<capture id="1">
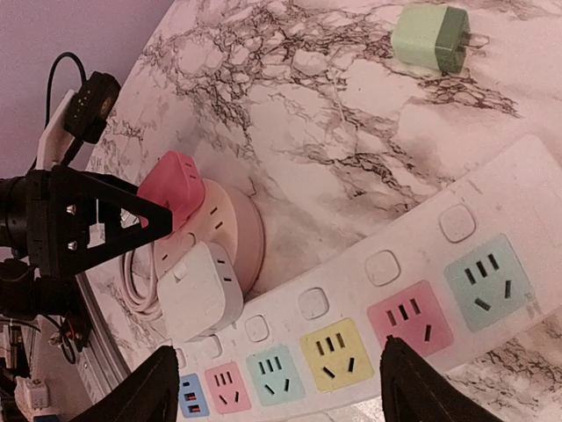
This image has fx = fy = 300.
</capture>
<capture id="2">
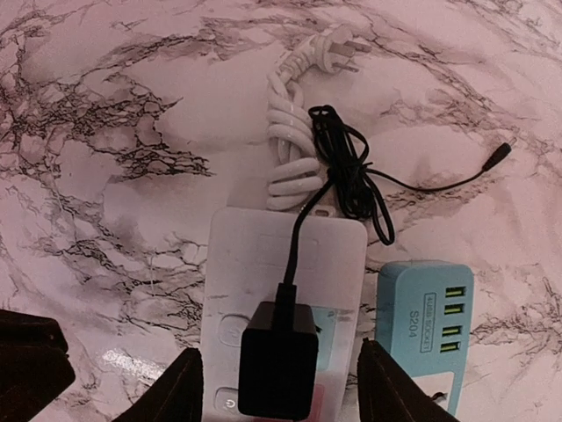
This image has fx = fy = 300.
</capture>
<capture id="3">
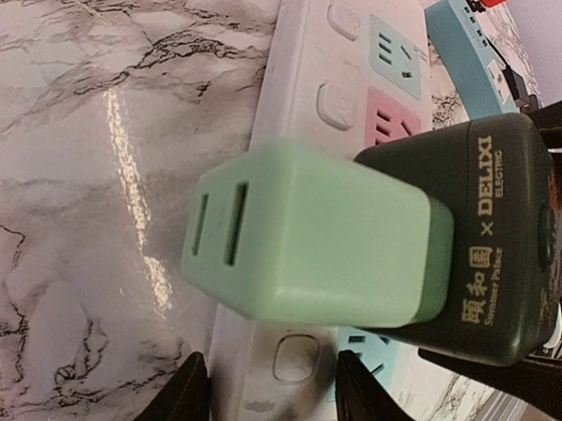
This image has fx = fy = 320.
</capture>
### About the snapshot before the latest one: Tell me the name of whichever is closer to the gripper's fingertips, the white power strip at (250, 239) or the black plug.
black plug

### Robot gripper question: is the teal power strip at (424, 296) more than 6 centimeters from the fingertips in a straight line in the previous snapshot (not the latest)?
Yes.

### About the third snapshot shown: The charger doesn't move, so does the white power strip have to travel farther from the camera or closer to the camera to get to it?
closer

